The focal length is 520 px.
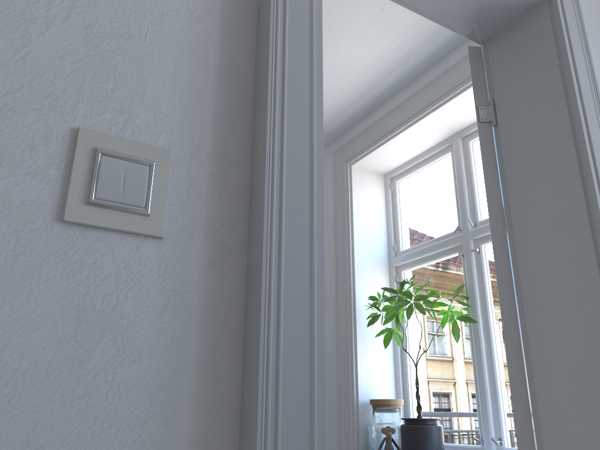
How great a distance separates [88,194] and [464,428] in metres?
2.73

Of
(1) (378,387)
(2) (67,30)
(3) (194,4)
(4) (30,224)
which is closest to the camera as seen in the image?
(4) (30,224)

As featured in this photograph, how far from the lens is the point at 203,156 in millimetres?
749

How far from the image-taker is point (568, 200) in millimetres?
1247

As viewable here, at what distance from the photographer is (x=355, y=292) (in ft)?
11.0

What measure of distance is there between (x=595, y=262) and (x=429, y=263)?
215 centimetres

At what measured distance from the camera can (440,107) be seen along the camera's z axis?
2.95 m

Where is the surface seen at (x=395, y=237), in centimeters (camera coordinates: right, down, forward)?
(66, 5, 360)

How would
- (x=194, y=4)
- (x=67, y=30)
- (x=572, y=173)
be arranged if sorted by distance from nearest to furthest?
(x=67, y=30), (x=194, y=4), (x=572, y=173)

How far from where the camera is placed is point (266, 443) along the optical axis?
62cm

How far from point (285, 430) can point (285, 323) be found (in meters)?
0.13

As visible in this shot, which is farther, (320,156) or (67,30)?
(320,156)

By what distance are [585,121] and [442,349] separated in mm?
2055

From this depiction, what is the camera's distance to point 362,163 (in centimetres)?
362

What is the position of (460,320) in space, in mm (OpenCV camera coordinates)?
(881, 501, 2845)

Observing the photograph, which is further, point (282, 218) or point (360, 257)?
point (360, 257)

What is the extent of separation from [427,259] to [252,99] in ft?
8.68

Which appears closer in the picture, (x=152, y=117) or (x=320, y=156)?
(x=152, y=117)

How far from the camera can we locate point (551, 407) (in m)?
1.19

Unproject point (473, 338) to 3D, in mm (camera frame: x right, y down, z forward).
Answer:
(946, 599, 2838)

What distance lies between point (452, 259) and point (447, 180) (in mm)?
512

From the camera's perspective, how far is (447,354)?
3.04 m

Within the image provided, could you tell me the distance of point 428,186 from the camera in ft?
11.3
